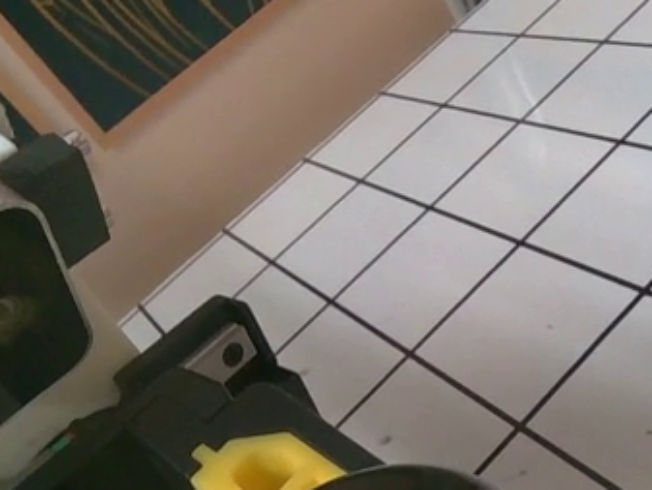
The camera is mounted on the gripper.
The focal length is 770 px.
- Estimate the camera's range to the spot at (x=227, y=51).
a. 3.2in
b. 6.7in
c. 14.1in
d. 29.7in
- d.
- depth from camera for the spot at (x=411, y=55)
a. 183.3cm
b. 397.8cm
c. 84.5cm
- c.
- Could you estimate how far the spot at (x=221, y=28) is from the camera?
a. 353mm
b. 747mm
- b.
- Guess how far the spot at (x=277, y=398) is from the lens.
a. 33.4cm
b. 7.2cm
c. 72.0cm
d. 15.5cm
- d.
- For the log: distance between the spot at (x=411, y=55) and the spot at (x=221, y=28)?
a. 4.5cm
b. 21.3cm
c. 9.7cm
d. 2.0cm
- b.
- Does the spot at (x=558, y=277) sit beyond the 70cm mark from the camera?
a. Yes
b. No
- b.
